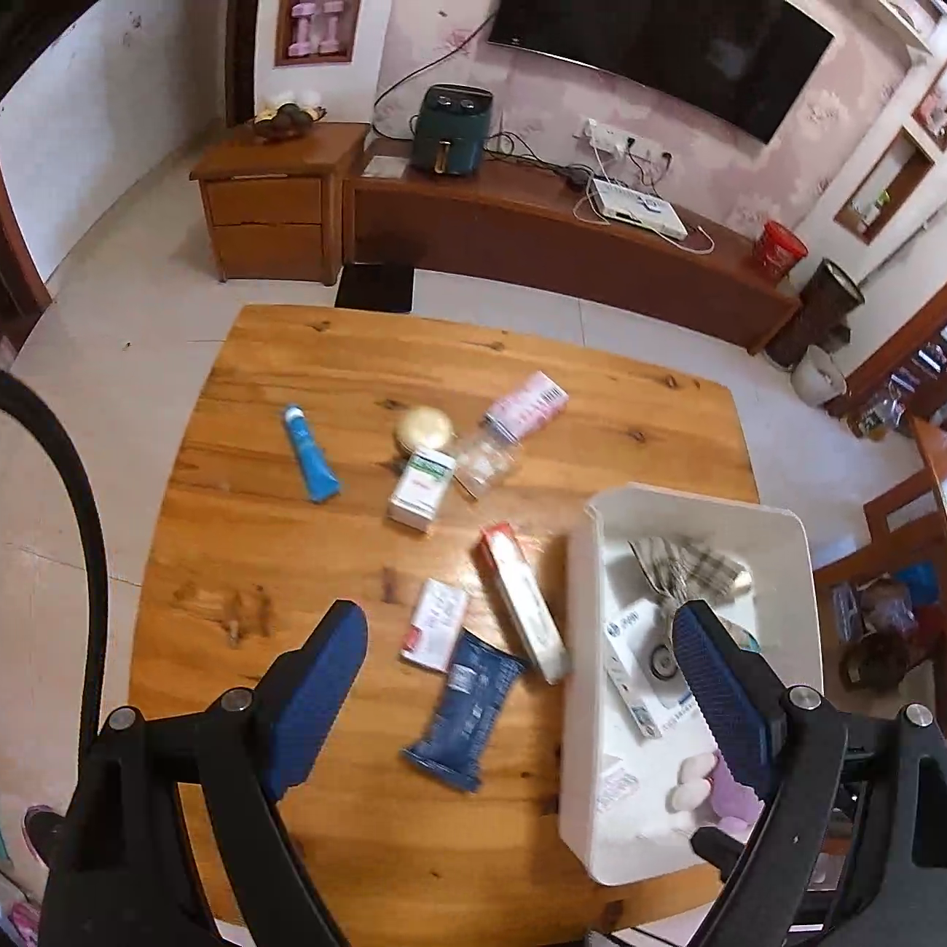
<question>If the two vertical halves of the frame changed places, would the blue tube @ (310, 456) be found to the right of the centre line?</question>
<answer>yes</answer>
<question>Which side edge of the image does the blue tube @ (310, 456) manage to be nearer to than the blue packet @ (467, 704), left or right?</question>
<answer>left</answer>
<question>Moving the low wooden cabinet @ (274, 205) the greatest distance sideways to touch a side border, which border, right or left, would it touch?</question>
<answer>right</answer>
